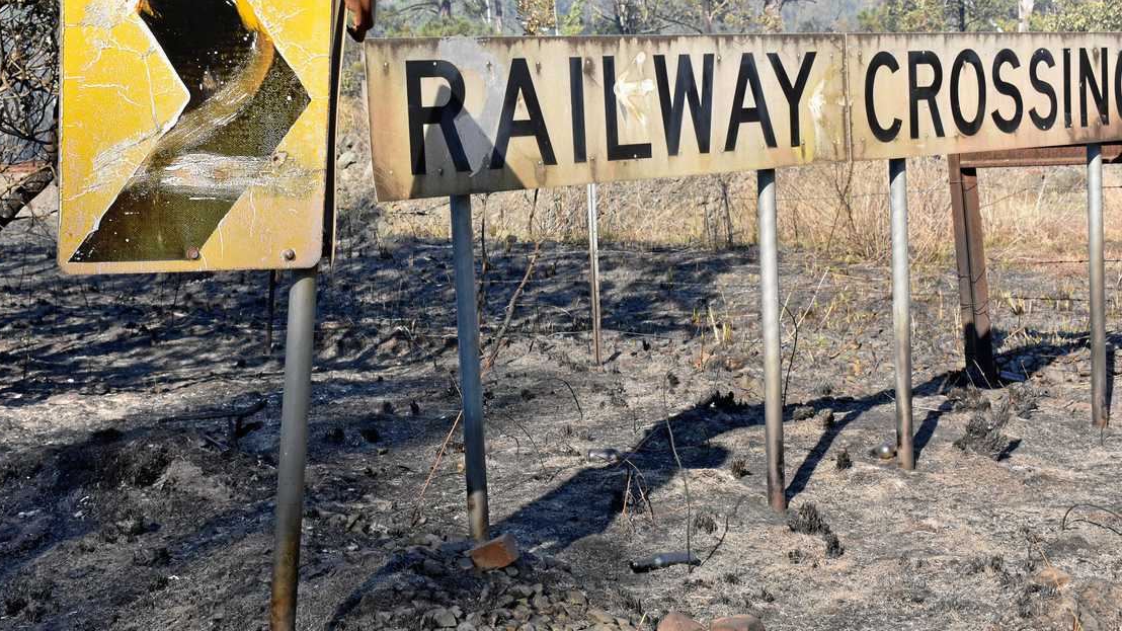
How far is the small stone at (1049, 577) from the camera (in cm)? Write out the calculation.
Opposite edges: (1035, 572), (1069, 582)
True size ≈ 12.3 cm
Apparent size = √((1069 - 1035)² + (582 - 572)²) = 35 px
Focal length ≈ 1120 px
Depth = focal length × true size / apparent size = 1120 × 12.3 / 35 = 393.6 cm
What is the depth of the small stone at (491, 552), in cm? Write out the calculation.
Opposite edges: (471, 561), (517, 544)
True size ≈ 16.0 cm
Apparent size = √((517 - 471)² + (561 - 544)²) = 49 px
Depth = focal length × true size / apparent size = 1120 × 16.0 / 49 = 365.7 cm
